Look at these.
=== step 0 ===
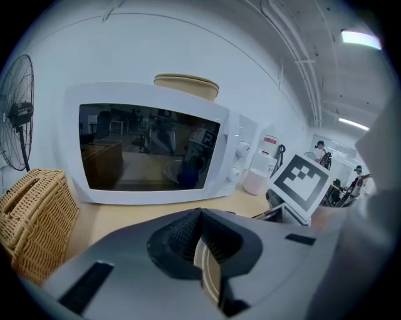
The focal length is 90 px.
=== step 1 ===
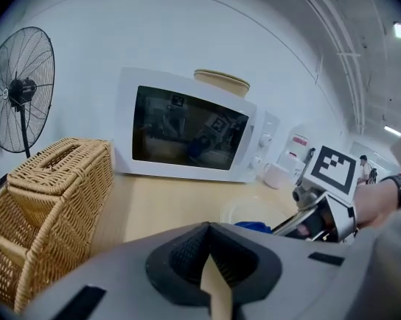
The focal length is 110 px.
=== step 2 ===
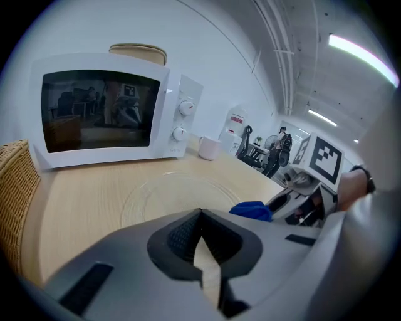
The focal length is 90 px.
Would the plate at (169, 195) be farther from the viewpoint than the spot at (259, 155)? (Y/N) N
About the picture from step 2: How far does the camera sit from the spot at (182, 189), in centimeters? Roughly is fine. The z-distance from the camera to the spot at (182, 189) is 22 cm.
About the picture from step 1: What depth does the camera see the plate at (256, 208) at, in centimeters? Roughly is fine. The distance between the camera and the plate at (256, 208) comes out to 27 cm.
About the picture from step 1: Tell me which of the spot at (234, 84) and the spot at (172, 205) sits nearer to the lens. Measured from the camera, the closer of the spot at (234, 84) and the spot at (172, 205) is the spot at (172, 205).
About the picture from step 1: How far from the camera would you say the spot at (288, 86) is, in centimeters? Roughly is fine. Looking through the camera, the spot at (288, 86) is about 101 cm away.
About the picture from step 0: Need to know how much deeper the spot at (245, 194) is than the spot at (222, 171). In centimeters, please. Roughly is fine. The camera's distance to the spot at (245, 194) is greater than its distance to the spot at (222, 171) by 14 cm.
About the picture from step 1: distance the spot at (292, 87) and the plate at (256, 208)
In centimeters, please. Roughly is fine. The Euclidean distance from the spot at (292, 87) to the plate at (256, 208) measures 166 cm.
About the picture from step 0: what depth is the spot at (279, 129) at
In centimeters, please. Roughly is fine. From where the picture was taken, the spot at (279, 129) is about 121 cm away.
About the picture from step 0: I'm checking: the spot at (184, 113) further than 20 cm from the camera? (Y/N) N
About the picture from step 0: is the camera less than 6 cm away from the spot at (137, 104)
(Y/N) N
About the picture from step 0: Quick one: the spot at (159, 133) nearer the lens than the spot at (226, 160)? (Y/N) Y
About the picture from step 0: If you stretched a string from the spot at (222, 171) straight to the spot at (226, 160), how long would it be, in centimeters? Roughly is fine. The estimated distance from the spot at (226, 160) to the spot at (222, 171) is 3 cm.
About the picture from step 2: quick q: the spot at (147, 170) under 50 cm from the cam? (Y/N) Y
